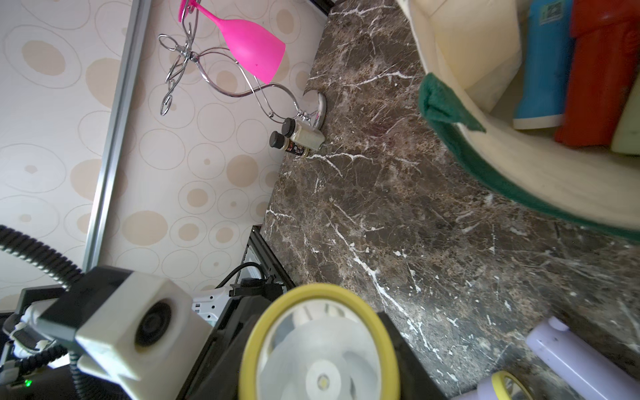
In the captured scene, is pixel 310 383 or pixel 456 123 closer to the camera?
pixel 310 383

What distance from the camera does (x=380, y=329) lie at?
0.073 m

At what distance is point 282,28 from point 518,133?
2.224 feet

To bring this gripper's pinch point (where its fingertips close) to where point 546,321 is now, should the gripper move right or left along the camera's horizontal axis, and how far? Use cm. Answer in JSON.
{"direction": "right", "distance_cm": 21.8}

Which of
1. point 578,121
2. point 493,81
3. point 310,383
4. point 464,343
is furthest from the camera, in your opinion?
point 464,343

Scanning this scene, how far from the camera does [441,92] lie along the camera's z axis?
12.8 centimetres

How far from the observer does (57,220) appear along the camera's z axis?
539 millimetres

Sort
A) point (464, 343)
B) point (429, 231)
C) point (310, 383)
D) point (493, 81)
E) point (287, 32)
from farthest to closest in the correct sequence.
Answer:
point (287, 32) > point (429, 231) > point (464, 343) > point (493, 81) > point (310, 383)

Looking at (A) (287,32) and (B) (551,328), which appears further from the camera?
(A) (287,32)

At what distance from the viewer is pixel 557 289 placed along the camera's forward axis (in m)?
0.230

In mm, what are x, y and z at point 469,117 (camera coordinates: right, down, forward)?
(89, -45, 132)

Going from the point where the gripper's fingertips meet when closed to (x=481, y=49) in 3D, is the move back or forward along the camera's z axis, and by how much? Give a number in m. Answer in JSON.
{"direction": "forward", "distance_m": 0.111}

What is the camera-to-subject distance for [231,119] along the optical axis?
26.68 inches

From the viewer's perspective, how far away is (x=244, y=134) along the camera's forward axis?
2.335 ft

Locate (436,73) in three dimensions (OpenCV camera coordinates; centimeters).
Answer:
(7.6, -7.5, 14.4)

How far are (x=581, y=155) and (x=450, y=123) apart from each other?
16.9 centimetres

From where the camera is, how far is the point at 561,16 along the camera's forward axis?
20.3 cm

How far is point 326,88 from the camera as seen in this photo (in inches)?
24.14

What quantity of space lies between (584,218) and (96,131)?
2.566ft

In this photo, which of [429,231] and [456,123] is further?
[429,231]

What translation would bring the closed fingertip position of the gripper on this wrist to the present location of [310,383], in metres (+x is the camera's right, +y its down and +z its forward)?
(-0.003, 0.004, -0.024)

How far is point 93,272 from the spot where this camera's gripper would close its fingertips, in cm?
10.8

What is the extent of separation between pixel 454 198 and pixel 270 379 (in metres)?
0.330

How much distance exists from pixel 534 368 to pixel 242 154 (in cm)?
74.7

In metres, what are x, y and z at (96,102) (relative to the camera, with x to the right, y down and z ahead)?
(-0.508, -0.204, 0.511)

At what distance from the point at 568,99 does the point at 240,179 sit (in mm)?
735

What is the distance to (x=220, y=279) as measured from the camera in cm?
83.7
